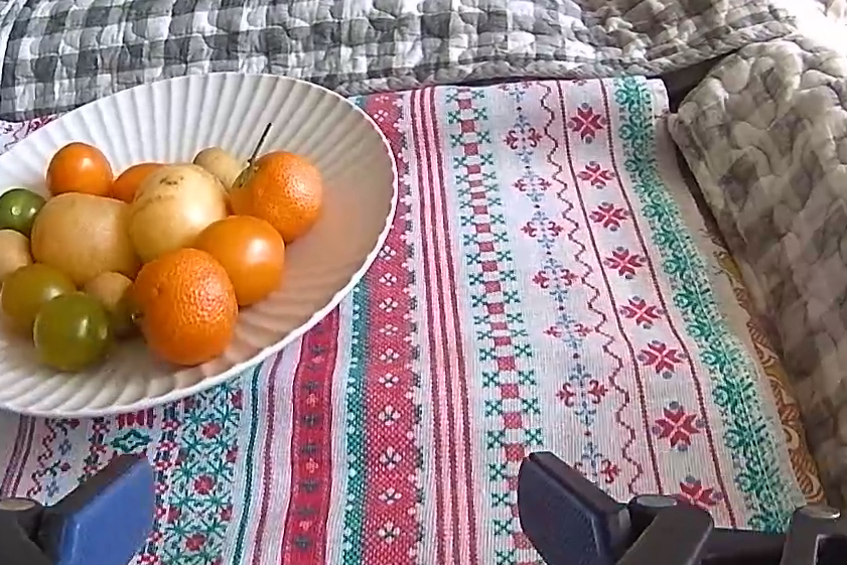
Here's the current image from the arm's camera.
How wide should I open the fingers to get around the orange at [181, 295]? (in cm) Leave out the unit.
3.4
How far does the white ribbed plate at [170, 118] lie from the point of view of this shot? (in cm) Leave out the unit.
36.4
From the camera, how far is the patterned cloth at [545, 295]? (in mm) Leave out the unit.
282
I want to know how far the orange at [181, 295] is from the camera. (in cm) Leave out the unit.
23.5
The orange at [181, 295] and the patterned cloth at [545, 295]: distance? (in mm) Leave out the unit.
138
